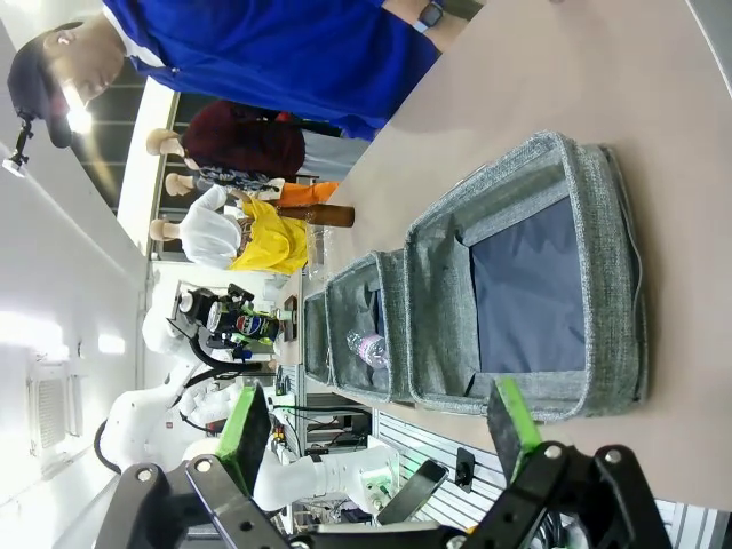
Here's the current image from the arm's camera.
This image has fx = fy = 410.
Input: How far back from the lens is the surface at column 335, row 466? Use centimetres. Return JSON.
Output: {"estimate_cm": 104.3}
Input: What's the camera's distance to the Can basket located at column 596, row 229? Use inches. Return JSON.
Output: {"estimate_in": 10.3}
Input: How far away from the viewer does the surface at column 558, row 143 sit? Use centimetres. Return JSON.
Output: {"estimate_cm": 27.5}
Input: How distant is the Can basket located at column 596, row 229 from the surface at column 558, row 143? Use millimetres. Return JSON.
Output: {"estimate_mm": 70}
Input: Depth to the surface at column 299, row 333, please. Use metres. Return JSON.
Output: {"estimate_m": 2.467}
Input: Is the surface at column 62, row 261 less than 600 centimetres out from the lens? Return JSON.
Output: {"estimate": true}
